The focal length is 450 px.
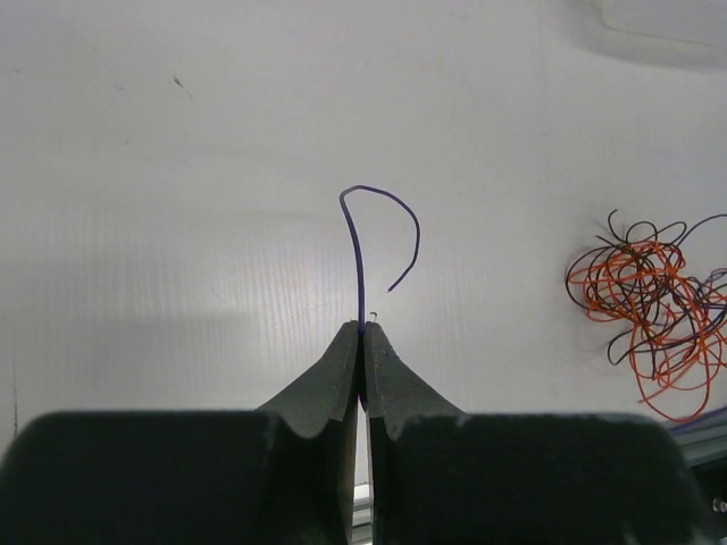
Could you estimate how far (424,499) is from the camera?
2.9 cm

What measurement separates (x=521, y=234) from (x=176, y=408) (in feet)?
0.967

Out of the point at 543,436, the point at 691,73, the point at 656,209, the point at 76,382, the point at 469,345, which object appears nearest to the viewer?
the point at 543,436

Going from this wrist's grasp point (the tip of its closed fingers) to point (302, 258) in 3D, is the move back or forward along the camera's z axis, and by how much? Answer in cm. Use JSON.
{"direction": "forward", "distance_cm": 15.9}

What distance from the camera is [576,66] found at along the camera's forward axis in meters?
0.405

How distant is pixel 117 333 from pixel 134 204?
3.11 inches

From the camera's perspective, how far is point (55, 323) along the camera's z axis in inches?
10.14

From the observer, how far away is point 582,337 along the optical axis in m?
0.390

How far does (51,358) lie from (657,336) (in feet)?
1.618

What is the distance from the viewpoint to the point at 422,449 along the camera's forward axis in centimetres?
3.1

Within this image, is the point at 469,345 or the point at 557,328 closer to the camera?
the point at 469,345

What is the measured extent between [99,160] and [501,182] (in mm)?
295

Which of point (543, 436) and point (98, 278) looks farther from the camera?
point (98, 278)

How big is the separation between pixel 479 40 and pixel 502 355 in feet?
0.875

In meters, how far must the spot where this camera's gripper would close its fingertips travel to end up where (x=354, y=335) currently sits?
0.023

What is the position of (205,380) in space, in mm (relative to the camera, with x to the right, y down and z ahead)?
(-94, 60, 283)

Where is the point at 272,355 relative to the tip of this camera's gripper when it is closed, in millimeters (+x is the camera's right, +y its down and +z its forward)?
(-53, 29, 149)

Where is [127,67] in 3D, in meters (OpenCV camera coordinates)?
(-0.142, -0.138, 0.277)

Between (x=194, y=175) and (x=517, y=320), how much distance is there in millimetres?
271

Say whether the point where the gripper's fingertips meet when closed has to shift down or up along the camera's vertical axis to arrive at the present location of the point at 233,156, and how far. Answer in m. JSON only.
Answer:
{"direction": "up", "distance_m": 0.104}

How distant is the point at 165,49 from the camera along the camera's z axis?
0.936 feet

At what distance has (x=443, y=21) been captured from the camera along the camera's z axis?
358 mm

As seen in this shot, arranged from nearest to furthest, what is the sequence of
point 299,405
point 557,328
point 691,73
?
point 299,405 < point 557,328 < point 691,73

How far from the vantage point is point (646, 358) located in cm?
41.4

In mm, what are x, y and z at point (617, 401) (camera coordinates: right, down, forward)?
(244, 106, 402)

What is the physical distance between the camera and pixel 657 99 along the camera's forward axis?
1.441ft

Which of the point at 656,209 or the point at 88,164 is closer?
the point at 88,164
